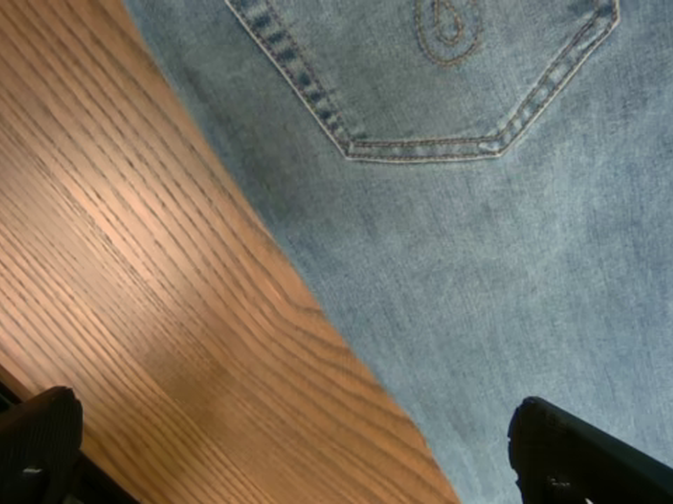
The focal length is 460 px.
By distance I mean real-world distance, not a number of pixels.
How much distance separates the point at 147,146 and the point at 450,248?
15.2 cm

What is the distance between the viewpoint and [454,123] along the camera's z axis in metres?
0.203

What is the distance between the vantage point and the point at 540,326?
0.250 meters

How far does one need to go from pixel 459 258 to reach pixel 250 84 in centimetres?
12.9

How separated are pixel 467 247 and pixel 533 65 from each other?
0.277ft

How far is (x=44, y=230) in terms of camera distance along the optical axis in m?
0.218

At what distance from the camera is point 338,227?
222mm

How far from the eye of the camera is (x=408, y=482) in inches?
11.87

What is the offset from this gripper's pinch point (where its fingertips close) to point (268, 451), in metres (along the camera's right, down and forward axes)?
(-0.035, 0.094, 0.193)

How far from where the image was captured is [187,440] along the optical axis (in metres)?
0.282

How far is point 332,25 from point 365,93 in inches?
1.17

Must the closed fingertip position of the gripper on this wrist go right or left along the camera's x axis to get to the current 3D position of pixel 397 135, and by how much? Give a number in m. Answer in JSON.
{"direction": "right", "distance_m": 0.035}

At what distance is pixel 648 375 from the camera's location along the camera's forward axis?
267 millimetres

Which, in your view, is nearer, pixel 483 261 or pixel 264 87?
pixel 264 87

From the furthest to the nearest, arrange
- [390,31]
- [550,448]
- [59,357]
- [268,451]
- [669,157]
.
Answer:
[268,451] > [59,357] > [669,157] > [390,31] > [550,448]

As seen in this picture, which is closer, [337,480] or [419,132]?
[419,132]

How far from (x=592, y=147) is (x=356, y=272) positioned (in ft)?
0.391

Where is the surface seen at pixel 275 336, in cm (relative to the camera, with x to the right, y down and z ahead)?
(-3.4, 4.7, 24.9)

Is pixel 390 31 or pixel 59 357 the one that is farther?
pixel 59 357

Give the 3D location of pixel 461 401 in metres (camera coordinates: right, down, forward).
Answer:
(0.072, 0.087, 0.272)

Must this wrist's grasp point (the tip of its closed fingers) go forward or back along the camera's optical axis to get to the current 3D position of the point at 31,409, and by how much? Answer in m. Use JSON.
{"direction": "back", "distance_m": 0.020}

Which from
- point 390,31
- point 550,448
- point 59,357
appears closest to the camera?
point 550,448

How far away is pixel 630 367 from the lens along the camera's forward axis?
0.264 metres

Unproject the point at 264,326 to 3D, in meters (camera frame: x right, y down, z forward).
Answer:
(-0.040, 0.041, 0.246)

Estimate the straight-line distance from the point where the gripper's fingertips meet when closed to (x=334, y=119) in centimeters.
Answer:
14.0

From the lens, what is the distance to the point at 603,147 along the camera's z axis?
0.210 meters

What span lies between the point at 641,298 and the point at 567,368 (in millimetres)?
53
